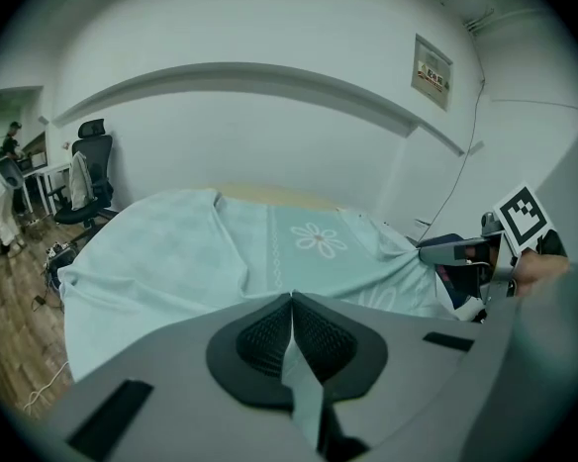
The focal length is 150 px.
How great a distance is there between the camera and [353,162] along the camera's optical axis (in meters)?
1.060

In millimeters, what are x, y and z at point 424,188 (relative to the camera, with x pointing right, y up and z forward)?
(1221, 370, 1051)

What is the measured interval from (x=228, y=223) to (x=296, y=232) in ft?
0.619

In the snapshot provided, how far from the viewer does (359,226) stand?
0.520 meters

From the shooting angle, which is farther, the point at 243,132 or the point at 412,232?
the point at 412,232

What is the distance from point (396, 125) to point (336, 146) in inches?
22.16

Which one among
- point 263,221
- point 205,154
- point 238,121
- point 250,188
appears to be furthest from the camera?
point 205,154

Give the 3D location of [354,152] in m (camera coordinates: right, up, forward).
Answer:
(0.512, 0.601, 1.019)

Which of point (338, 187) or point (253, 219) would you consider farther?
point (338, 187)

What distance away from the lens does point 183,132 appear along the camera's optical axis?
895mm

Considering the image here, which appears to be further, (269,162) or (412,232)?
(412,232)

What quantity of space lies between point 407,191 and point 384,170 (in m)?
0.278

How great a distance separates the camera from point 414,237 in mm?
1275

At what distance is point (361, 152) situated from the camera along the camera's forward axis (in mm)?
1018

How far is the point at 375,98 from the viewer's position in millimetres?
728

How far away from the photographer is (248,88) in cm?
77.1

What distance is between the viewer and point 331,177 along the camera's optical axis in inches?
44.22

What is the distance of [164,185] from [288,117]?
124.2 centimetres

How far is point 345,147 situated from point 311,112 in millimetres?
367

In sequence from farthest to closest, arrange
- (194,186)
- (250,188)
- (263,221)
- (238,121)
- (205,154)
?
(194,186), (205,154), (238,121), (250,188), (263,221)

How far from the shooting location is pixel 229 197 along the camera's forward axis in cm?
52.6

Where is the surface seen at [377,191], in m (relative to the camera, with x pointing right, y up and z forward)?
(0.781, 0.343, 1.181)

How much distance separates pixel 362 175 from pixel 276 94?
90.2 cm
